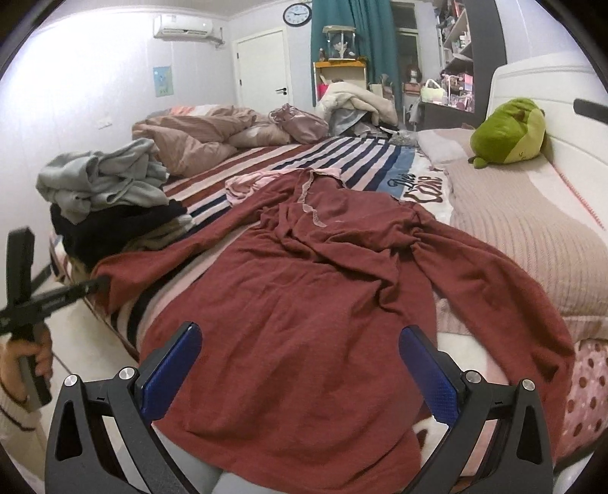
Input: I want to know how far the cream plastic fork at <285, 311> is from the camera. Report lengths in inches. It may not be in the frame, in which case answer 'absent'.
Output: absent
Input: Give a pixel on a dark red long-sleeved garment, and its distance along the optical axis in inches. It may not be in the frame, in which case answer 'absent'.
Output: <304, 304>, 9.6 inches
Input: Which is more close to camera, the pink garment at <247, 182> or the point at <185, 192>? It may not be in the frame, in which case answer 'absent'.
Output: pink garment at <247, 182>
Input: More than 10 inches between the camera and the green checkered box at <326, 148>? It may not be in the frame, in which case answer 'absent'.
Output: absent
